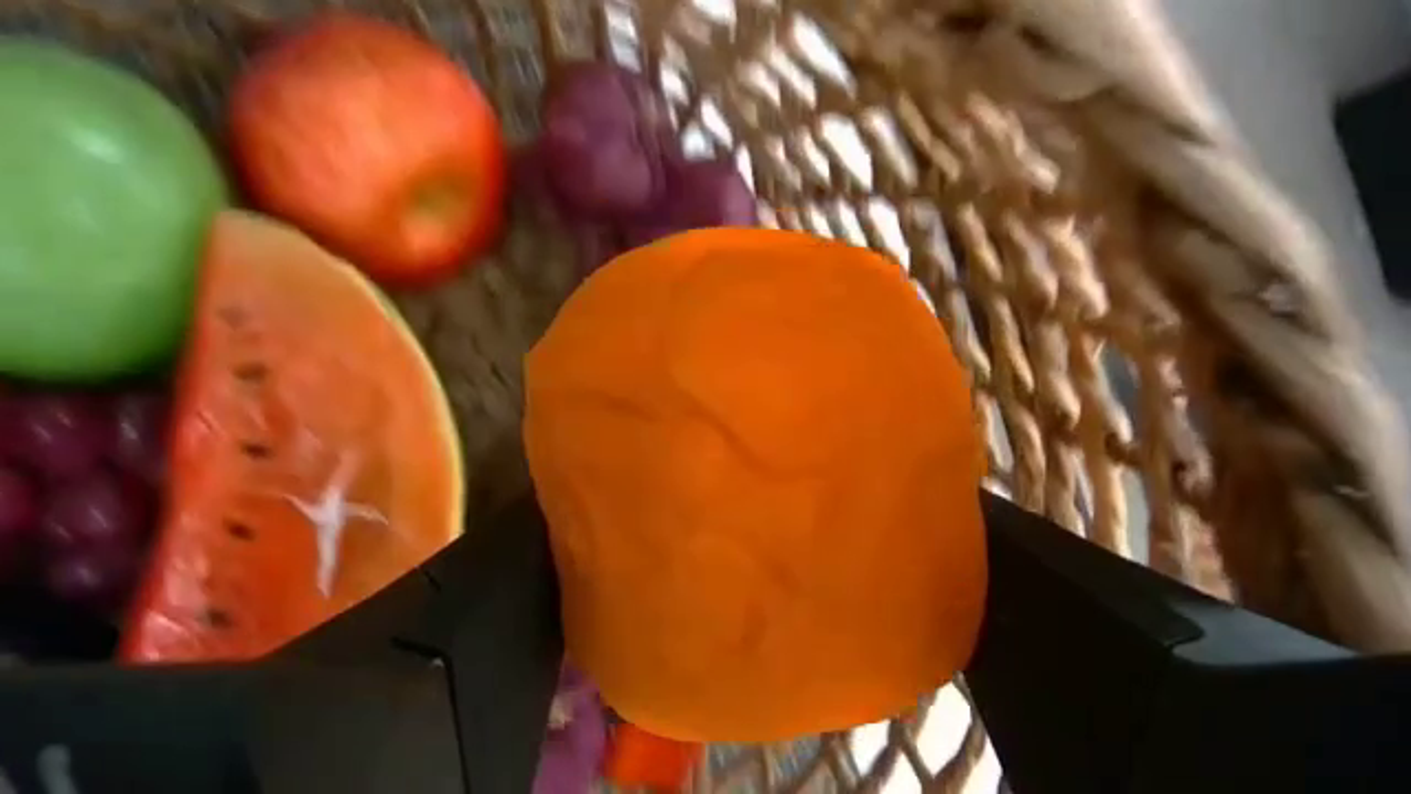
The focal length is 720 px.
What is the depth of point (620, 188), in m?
0.229
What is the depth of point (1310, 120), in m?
1.947
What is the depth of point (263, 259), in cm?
16.9
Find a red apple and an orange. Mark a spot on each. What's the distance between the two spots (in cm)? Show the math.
Red apple: pixel (371, 137), depth ≈ 18.7 cm
Orange: pixel (761, 473), depth ≈ 8.3 cm
Gap across the image ≈ 12.1 cm
Depth gap = 18.7 − 8.3 = 10.4 cm
Distance = √(gap across the image² + depth gap²) = √(12.1² + 10.4²) = 16.0 cm
